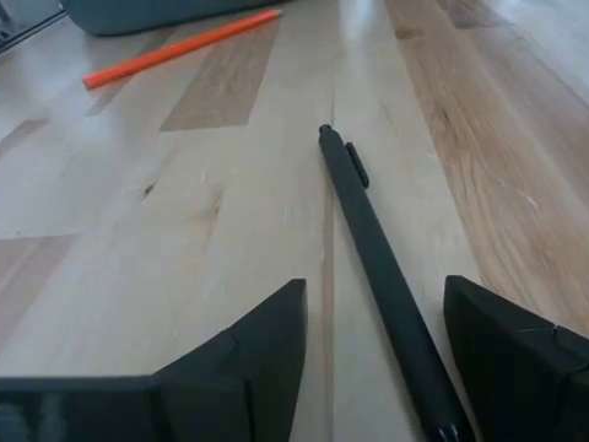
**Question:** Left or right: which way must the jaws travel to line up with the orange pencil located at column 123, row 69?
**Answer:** Left

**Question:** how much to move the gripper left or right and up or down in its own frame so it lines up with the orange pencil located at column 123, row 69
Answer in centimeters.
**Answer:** 15.2 centimeters to the left, 5.9 centimeters up

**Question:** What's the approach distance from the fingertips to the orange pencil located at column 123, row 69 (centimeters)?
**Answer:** 18.1 centimeters

